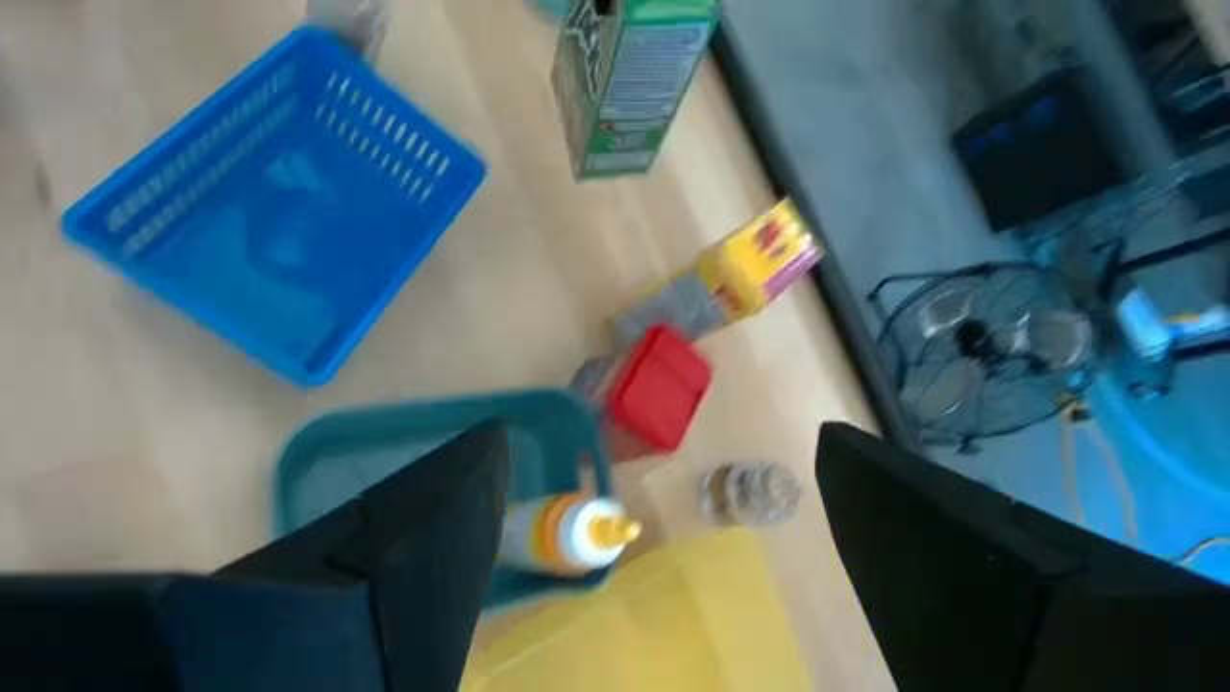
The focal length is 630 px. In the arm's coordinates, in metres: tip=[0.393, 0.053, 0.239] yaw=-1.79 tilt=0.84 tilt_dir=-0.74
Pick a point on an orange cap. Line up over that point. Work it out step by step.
Orange cap: at (612, 531)
Spot straight below the gripper: (389, 526)
Offset right in the image ≈ 0.073 m
Offset up in the image ≈ -0.004 m
Image right, in the arm's axes = (cos(yaw), sin(yaw)) = (cos(-1.79), sin(-1.79)) = (-0.217, -0.976)
Image up, in the arm's axes = (-sin(yaw), cos(yaw)) = (0.976, -0.217)
Move = offset right · image right + offset up · image up = 0.073 · (-0.217, -0.976) + (-0.004) · (0.976, -0.217) = (-0.020, -0.070) m
Goal = tip + move = (0.393, 0.053) + (-0.020, -0.070) = (0.373, -0.017) m
Length of the move = √((-0.020)² + (-0.070)²) = 0.073 m
Lined up before moving (within 0.02 m)? 0.073 ≥ 0.02, so no
